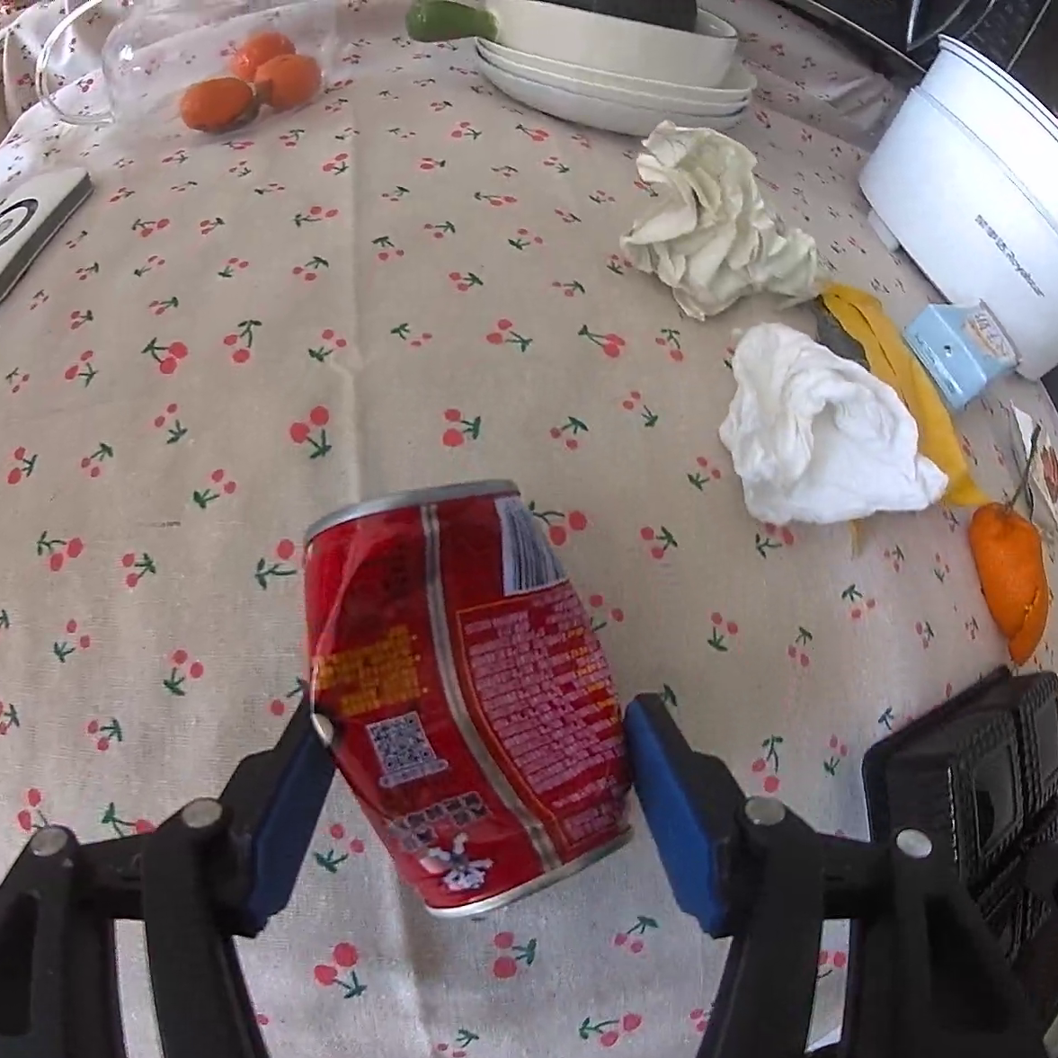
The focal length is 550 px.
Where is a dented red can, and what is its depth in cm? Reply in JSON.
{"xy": [461, 680], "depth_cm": 9.8}
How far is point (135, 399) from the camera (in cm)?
15.1
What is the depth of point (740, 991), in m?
0.043
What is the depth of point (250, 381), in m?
0.158
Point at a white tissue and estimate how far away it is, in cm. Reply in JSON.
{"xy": [711, 237], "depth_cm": 16.6}
